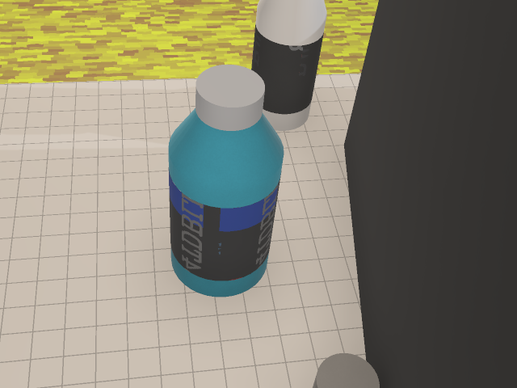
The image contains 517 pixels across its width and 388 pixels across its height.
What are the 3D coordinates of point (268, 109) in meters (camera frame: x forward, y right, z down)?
(0.438, 0.007, -0.056)

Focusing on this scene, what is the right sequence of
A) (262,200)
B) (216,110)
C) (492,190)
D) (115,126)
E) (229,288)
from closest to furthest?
1. (492,190)
2. (216,110)
3. (262,200)
4. (229,288)
5. (115,126)

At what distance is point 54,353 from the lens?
0.323m

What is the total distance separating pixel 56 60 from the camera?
1.541 metres

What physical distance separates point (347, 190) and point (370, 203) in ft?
0.217

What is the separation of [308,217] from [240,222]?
0.096m

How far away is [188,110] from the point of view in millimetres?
456

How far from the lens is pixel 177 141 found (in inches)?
11.84

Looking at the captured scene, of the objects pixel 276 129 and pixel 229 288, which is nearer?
pixel 229 288

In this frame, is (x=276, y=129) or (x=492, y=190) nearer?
(x=492, y=190)

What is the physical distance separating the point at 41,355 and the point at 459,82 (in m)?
0.233

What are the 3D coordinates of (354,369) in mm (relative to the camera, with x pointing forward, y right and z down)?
(294, 43, 79)

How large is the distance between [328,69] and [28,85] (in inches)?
47.82

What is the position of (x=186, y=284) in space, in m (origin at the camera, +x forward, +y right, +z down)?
(0.356, -0.039, 0.049)

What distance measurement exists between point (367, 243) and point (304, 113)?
13.0 centimetres

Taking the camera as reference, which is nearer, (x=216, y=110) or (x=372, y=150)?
(x=216, y=110)

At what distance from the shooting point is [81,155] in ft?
1.371

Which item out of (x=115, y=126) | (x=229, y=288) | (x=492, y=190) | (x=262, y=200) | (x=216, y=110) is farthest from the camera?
(x=115, y=126)

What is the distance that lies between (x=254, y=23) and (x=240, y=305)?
1455 mm

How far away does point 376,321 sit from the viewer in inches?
12.51

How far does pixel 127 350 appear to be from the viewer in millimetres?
327

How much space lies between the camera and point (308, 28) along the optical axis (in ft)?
1.288

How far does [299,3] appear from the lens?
1.261 ft
